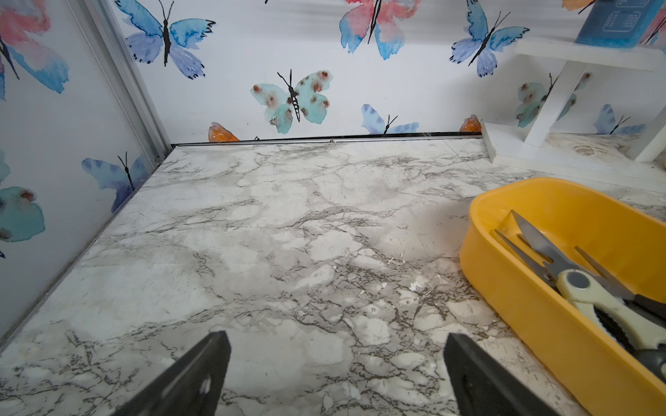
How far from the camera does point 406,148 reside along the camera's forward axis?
1.446ft

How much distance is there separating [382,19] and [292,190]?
0.32m

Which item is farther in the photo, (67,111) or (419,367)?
(67,111)

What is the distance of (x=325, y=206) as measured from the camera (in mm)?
312

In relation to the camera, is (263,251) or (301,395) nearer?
(301,395)

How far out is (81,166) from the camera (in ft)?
1.06

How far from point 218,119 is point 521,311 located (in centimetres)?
51.9

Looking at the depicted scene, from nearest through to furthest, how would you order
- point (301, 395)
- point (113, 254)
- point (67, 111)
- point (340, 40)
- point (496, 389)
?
point (496, 389) < point (301, 395) < point (113, 254) < point (67, 111) < point (340, 40)

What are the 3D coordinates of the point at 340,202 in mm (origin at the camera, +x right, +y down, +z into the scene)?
(6, -12, 318)

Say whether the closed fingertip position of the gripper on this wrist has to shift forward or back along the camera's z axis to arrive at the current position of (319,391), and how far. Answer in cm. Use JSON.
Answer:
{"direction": "forward", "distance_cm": 7.1}

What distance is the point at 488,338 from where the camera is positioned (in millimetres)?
197

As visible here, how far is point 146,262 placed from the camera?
0.24m

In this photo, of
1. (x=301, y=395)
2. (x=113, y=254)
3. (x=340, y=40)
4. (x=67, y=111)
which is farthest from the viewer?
(x=340, y=40)

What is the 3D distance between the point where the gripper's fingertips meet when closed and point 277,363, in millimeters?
111

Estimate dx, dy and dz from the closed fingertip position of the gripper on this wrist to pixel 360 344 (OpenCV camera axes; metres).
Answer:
(0.020, 0.050, 0.095)

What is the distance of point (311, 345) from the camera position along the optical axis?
0.617ft

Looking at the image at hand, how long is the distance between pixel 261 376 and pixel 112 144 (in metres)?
0.42

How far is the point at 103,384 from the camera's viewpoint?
16.5cm

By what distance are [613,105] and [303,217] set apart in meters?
0.72

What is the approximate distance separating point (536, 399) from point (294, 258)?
0.21 metres

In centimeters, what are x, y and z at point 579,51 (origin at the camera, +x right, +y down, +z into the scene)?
(31.5, -19.6, 30.2)

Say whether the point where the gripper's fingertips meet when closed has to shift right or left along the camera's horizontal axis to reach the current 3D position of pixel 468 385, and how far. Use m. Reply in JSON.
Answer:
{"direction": "right", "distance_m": 0.044}

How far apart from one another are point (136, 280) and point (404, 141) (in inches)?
17.72

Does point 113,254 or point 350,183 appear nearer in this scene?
point 113,254

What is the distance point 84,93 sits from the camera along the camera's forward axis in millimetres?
333

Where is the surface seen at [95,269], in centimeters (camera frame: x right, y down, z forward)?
(-24.0, 5.3, 23.1)

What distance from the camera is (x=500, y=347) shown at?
192 mm
